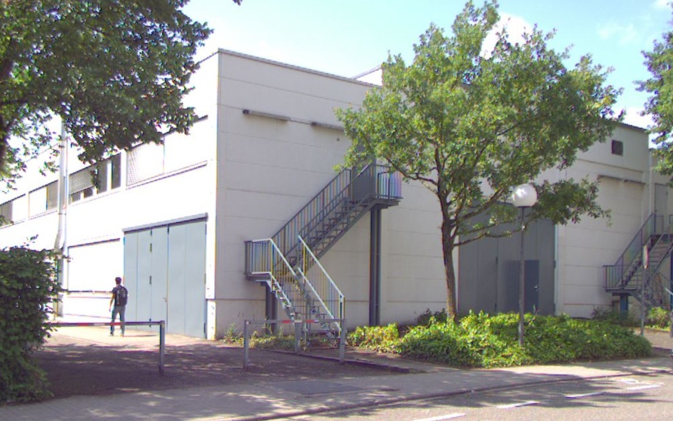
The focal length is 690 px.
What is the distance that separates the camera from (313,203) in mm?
21532

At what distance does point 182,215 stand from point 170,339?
176 inches

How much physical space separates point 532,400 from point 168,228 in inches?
535

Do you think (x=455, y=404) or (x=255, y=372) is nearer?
(x=455, y=404)

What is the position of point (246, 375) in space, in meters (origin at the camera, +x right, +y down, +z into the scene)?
(-1.49, 2.63, 11.27)

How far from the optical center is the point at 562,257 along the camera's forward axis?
30.1 metres

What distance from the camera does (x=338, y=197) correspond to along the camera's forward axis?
2225cm

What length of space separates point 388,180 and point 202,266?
764 centimetres

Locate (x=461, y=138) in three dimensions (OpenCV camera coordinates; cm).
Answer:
(259, -145, 1583)

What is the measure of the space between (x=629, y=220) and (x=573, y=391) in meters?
23.8

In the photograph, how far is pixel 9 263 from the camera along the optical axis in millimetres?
8547

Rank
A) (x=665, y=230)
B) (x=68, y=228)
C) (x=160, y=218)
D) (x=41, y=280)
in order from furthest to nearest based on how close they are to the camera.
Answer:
(x=665, y=230)
(x=68, y=228)
(x=160, y=218)
(x=41, y=280)

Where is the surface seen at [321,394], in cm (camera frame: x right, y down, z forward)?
(-21, 250, 970)

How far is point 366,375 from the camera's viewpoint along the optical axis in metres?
12.2

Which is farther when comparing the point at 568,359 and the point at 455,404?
the point at 568,359

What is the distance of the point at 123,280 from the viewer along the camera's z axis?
23254 millimetres

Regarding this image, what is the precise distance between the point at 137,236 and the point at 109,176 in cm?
537

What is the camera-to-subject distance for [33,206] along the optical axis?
32.5 metres

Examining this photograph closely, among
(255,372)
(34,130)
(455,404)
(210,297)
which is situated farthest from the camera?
(210,297)

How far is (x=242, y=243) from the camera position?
19.6 meters

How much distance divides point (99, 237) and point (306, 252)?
30.2 ft

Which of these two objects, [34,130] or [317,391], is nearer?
[317,391]

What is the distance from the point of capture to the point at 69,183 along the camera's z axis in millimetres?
28938
